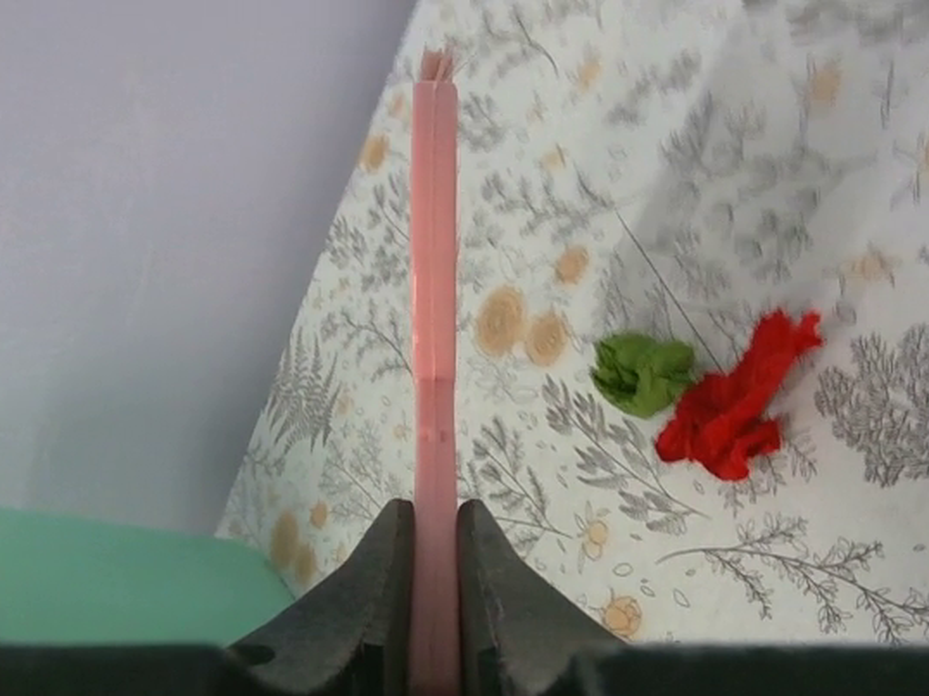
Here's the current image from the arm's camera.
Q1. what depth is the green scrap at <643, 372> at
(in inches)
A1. Around 11.9in.

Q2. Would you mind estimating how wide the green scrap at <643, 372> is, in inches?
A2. 1.6in

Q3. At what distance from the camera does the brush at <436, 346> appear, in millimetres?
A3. About 149mm from the camera.

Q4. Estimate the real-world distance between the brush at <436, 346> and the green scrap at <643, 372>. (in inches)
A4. Estimated: 6.8in.

